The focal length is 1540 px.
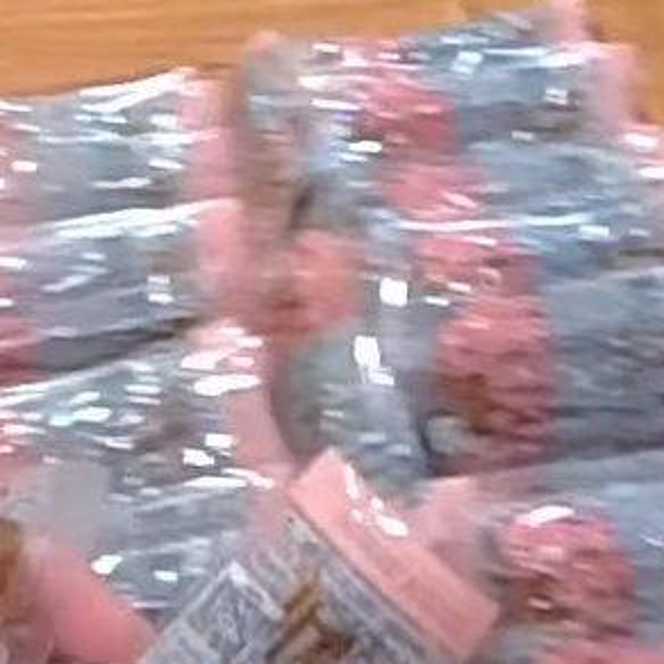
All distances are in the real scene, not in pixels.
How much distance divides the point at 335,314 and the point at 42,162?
0.334 ft

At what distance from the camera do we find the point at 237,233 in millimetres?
388

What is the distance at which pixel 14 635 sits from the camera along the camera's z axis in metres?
0.257

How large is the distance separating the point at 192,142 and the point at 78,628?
0.189m

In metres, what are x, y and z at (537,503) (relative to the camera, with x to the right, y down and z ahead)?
(0.046, 0.038, 0.350)

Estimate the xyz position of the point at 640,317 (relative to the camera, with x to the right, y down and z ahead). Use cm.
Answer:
(7.1, -0.4, 35.8)

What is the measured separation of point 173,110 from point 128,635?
20.4 centimetres

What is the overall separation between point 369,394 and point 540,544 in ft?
0.161

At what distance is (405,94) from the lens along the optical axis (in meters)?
0.428

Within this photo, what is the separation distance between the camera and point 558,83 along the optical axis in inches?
16.91

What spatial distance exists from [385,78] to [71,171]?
93mm

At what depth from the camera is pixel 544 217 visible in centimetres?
38.4

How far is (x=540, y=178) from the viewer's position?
39.5 cm

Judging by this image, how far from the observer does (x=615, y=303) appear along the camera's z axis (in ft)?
1.173

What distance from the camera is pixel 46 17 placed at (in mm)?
710

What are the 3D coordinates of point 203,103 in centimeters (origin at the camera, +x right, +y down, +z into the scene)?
(-3.6, -6.4, 42.9)

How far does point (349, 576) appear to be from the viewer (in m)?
0.250

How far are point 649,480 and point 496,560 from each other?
4.1 centimetres
